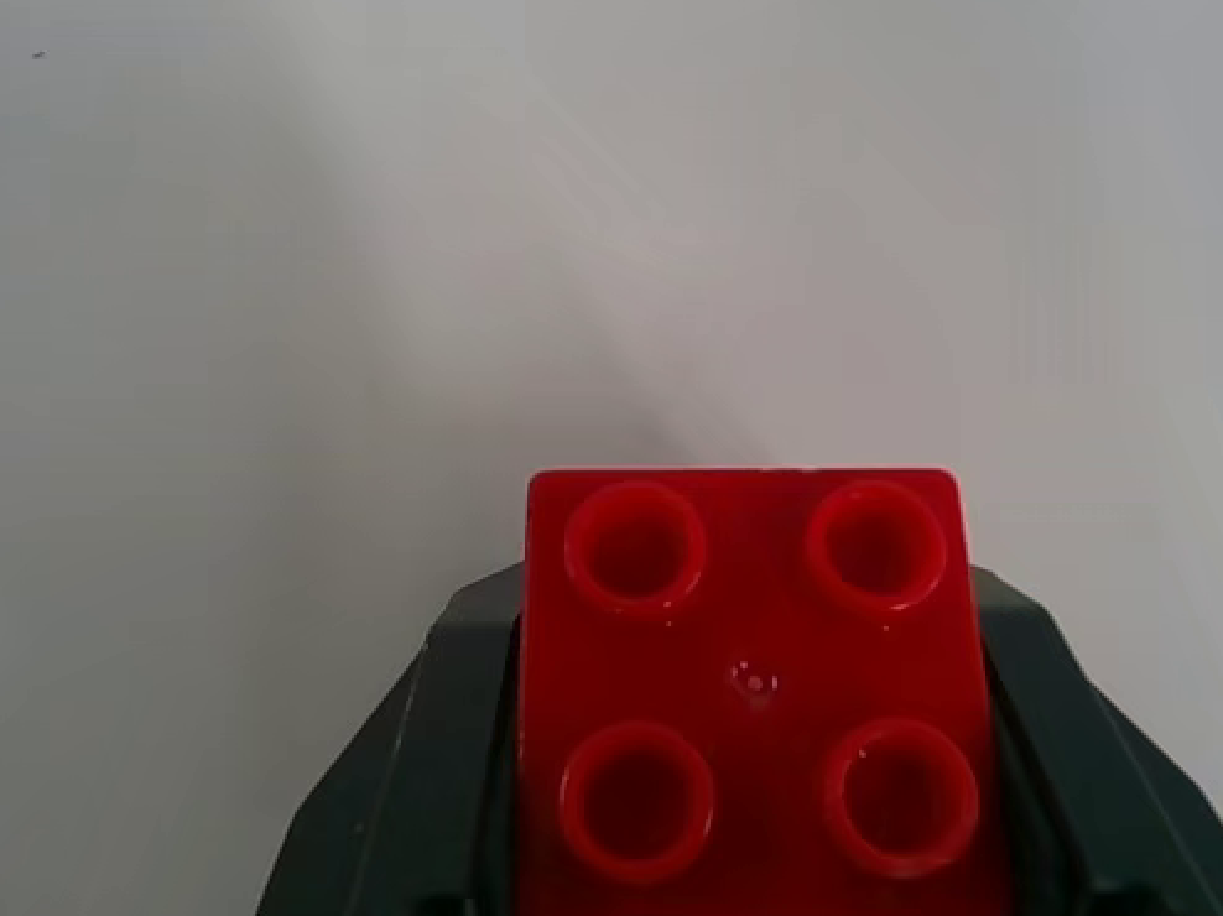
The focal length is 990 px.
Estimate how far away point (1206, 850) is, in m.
0.059
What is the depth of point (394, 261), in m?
0.122
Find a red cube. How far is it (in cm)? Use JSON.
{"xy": [758, 756], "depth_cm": 6.6}
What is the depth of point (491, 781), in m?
0.064
